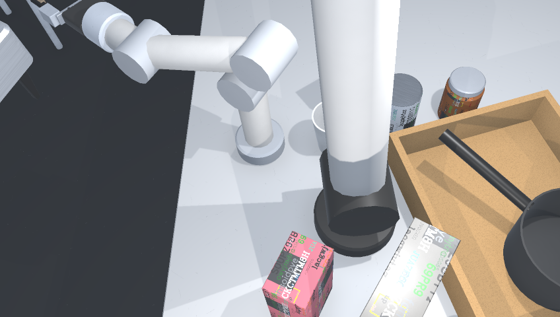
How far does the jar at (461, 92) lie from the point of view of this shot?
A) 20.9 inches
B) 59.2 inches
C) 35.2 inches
C

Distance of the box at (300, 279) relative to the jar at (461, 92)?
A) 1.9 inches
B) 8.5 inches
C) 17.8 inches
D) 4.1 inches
C

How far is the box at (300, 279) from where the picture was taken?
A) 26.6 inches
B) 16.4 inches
A

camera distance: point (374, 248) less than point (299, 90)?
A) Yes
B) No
A

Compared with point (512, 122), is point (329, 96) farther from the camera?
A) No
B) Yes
A

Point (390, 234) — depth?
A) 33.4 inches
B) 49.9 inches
A

